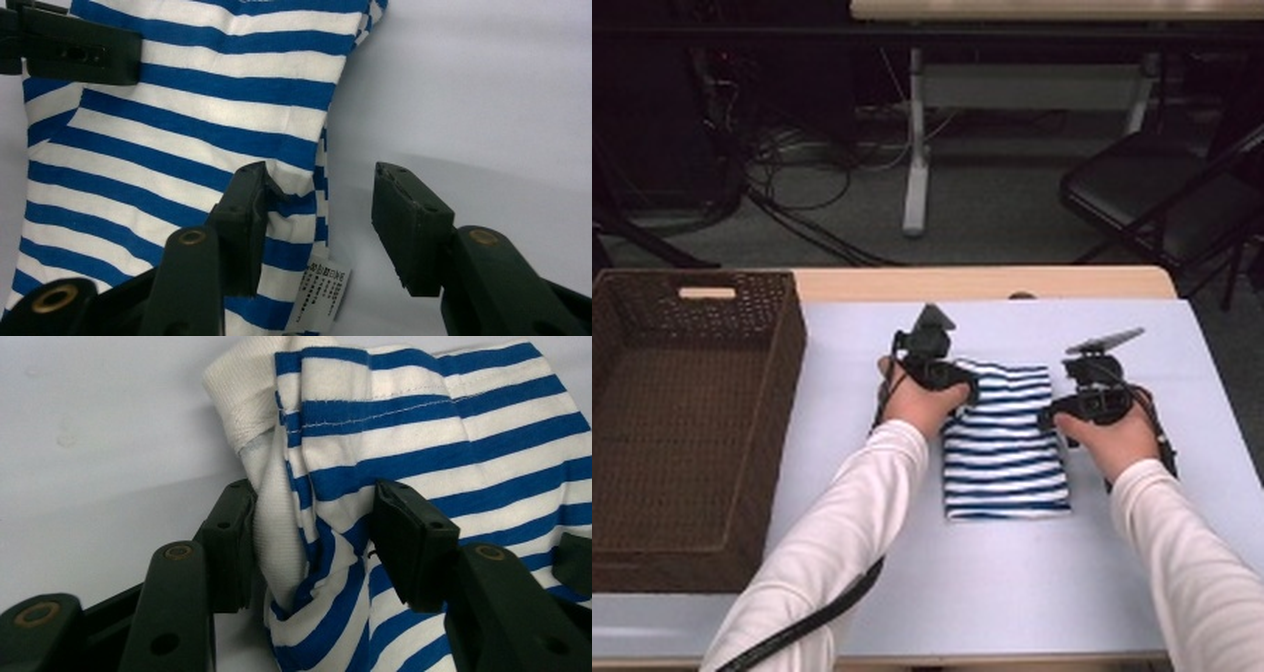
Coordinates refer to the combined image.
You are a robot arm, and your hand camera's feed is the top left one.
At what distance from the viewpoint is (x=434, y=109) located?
122mm

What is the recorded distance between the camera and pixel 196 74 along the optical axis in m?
0.107

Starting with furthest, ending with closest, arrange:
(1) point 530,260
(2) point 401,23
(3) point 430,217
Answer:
(2) point 401,23 → (1) point 530,260 → (3) point 430,217

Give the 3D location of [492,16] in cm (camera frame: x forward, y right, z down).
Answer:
(12.2, 8.0, -6.1)

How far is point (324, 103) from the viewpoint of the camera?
0.080 meters

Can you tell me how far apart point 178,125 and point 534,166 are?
0.451 feet

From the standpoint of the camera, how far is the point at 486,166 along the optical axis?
115 mm

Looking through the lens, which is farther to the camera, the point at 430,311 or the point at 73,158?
the point at 73,158

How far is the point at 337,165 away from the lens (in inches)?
5.06

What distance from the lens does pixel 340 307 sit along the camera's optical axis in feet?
0.394

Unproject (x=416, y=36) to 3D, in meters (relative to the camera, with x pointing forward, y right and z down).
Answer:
(0.128, 0.052, -0.056)

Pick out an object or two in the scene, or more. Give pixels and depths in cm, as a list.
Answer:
- white care label (321, 287): 10.3 cm

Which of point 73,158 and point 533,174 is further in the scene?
point 73,158

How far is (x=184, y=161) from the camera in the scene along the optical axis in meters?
0.120

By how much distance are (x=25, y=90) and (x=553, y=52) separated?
0.713 ft

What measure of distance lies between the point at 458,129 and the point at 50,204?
0.179 meters

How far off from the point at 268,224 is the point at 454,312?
0.049 m

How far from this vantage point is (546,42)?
0.381ft
